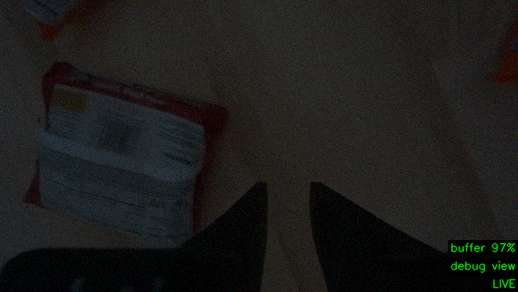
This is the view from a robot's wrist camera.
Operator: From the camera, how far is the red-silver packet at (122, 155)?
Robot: Its depth is about 19.5 centimetres.
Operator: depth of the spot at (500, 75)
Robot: Around 15.3 centimetres.
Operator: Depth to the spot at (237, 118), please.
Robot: It's about 20.6 centimetres away.
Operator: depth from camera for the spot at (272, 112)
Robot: About 20.1 centimetres.
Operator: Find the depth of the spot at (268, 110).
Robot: It's roughly 20.1 centimetres from the lens.
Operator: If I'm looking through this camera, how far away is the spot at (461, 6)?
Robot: It's roughly 17.4 centimetres from the lens.
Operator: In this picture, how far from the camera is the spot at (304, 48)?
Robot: It's about 19.5 centimetres away.
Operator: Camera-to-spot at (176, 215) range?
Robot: About 19.1 centimetres.
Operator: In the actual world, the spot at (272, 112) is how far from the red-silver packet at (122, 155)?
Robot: Just about 10.7 centimetres.
